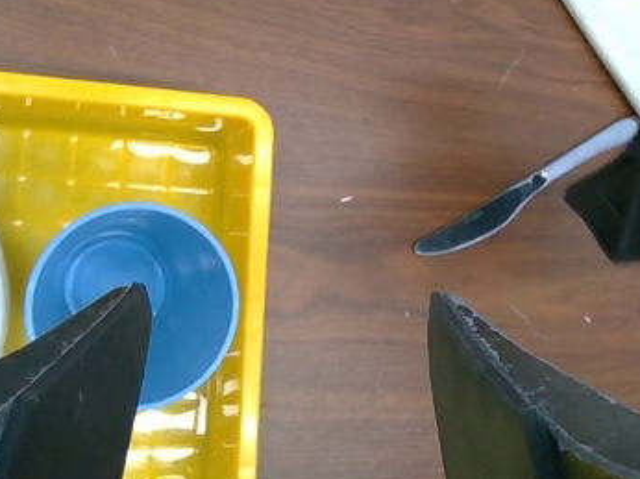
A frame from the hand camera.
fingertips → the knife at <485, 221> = 38.2 cm.
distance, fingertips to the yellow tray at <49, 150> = 30.7 cm.
